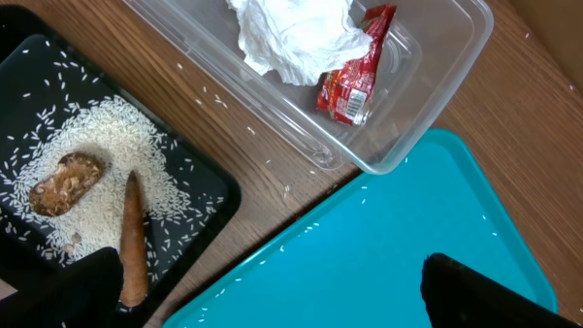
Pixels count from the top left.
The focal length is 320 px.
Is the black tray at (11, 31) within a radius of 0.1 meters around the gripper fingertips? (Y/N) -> N
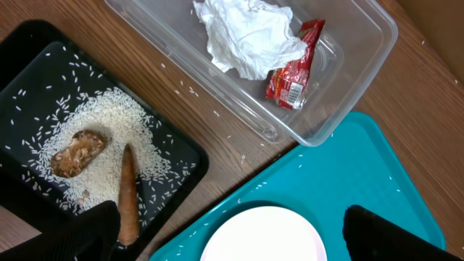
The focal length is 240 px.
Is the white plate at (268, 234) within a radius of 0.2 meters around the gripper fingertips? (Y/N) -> N
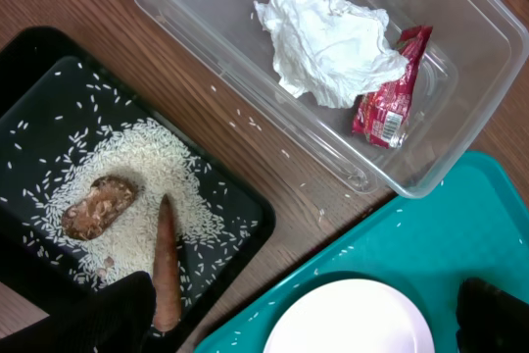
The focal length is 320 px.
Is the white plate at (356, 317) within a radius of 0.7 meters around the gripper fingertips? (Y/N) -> Y
